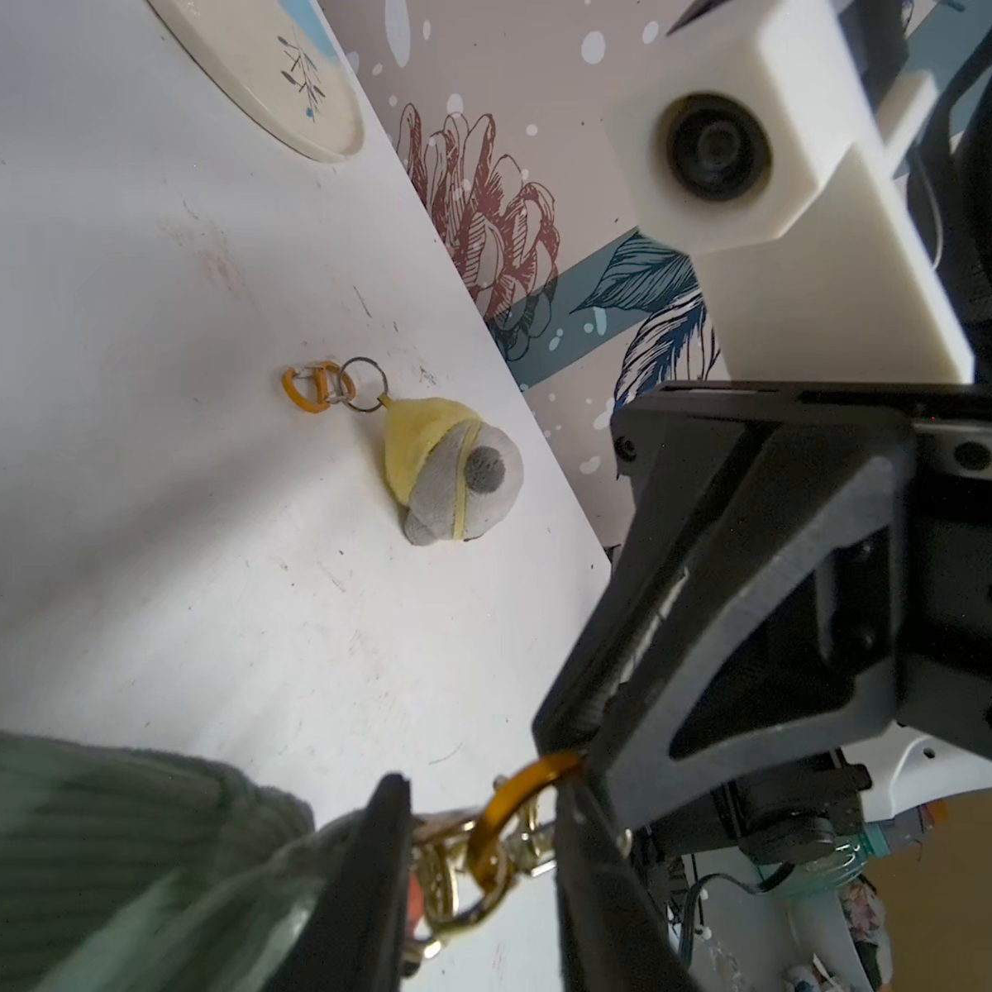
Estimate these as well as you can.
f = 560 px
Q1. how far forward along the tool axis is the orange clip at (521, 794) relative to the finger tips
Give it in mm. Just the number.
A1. 7

